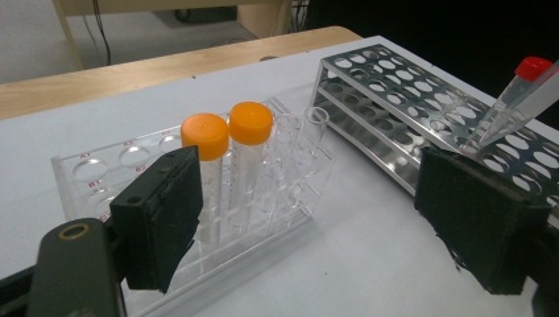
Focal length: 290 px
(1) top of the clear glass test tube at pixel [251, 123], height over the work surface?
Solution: 4.8 in
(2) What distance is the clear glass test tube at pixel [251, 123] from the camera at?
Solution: 5.2 in
